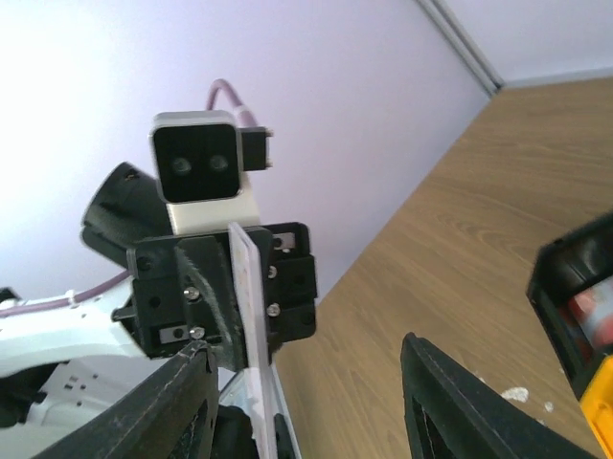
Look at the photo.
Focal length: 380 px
Q: Quick one: depth of point (434, 225)? Reply in plain English.
A: About 63.2 cm from the camera.
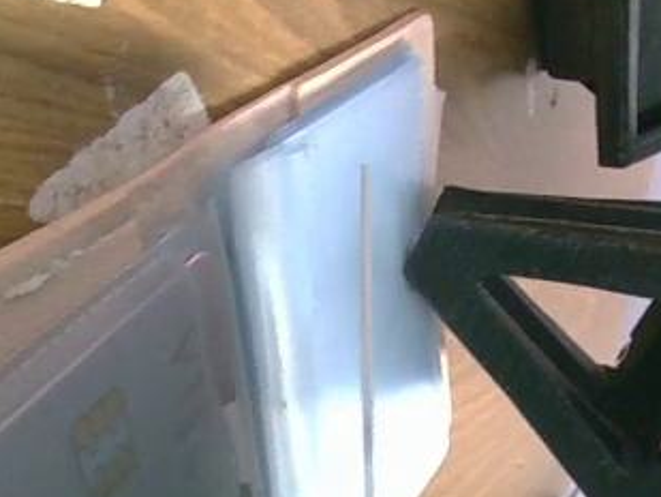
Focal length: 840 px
Q: Quick one: depth of point (559, 161)? Reply in plain English.
A: About 32.4 cm from the camera.
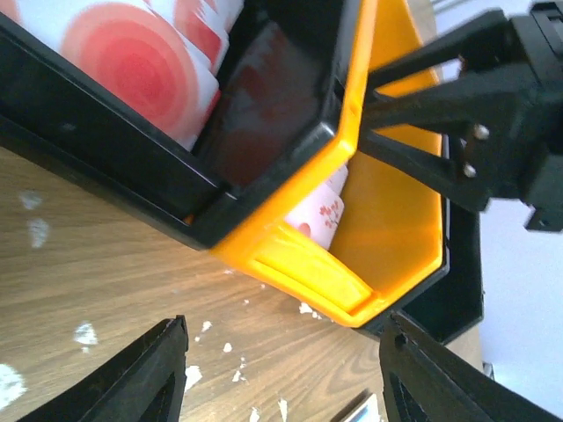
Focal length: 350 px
Q: Quick one: depth of point (109, 62)? Reply in plain English.
A: About 12.4 cm from the camera.
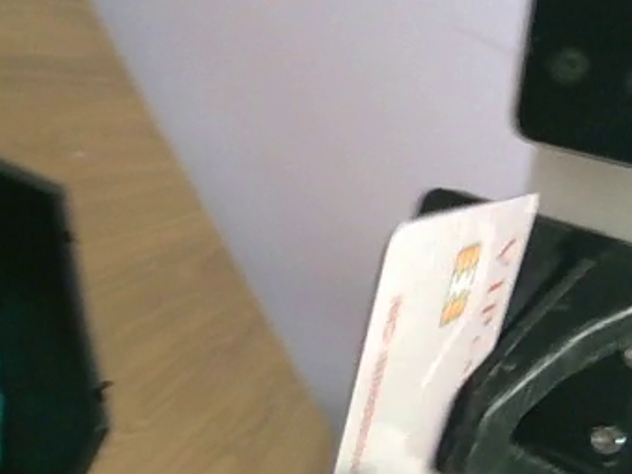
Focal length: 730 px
Q: Quick one: depth of point (345, 321)? Reply in plain English.
A: About 76.1 cm from the camera.
